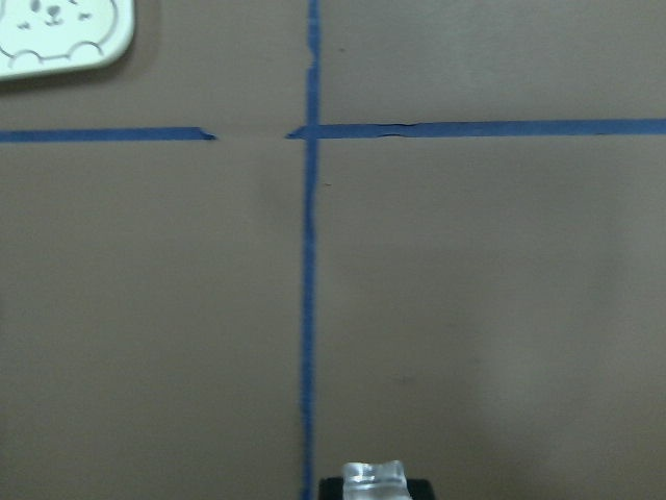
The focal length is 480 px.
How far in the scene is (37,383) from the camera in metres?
0.379

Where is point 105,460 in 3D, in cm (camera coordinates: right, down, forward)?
(-17.5, 16.4, 36.9)

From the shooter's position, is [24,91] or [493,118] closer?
[493,118]

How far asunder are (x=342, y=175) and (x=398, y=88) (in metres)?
0.071

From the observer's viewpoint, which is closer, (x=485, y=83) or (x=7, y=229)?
(x=485, y=83)

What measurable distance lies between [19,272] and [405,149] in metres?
0.317

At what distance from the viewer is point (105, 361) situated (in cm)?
36.9

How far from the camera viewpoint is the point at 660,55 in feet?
1.001

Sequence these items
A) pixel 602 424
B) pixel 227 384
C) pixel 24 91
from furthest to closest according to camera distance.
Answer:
pixel 24 91
pixel 227 384
pixel 602 424

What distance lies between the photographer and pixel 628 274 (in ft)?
1.005

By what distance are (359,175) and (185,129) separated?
13.6 centimetres

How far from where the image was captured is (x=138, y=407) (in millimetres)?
364

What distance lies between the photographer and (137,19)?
36.8 cm

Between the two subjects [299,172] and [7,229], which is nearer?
[299,172]

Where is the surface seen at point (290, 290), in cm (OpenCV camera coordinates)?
(-3.0, 3.0, 34.4)

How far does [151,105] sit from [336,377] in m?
0.245

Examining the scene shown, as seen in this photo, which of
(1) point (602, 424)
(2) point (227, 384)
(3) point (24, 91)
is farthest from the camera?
(3) point (24, 91)

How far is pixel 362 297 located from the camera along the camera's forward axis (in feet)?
1.100

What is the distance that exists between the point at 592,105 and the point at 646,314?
13.8cm

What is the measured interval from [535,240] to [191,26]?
0.292 metres

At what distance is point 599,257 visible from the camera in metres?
0.309

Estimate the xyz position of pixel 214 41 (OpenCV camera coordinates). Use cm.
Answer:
(-8.8, -15.4, 35.7)

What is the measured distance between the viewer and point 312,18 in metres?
0.344
